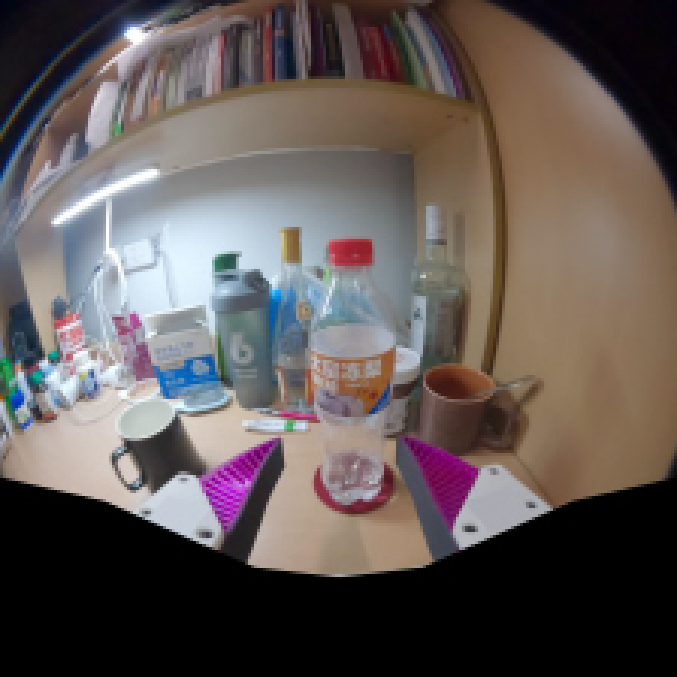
| distance to the brown mug seen at (460,406) minus distance to the black mug seen at (152,451) (centimetres) | 7 |
| farther from viewpoint the red coaster seen at (358,506) vs pixel (261,424) | pixel (261,424) |
| depth order pixel (249,340) vs pixel (397,512) - farther | pixel (249,340) |
| shallower of pixel (424,282) and the wooden table seen at (303,533) | wooden table seen at (303,533) |
| estimated 3D distance, the brown mug seen at (460,406) to pixel (249,340) (centimetres) | 30 |
| the red coaster seen at (358,506) → the wooden table seen at (303,533) length (centimetres) | 7 |
